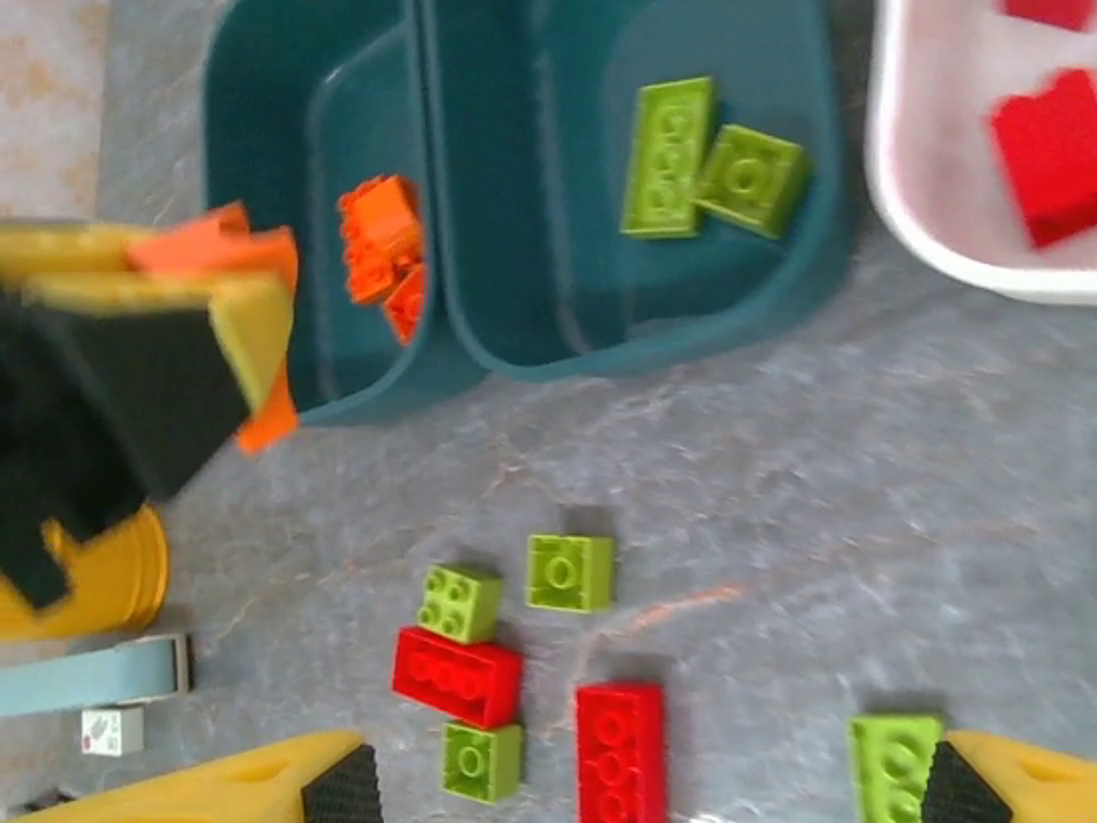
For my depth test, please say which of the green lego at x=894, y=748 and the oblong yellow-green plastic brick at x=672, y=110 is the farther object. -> The farther one is the oblong yellow-green plastic brick.
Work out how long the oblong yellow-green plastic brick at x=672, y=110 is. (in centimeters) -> I'd guess 6.7 centimeters.
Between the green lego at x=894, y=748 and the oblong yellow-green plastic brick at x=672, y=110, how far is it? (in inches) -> ~10.4 inches
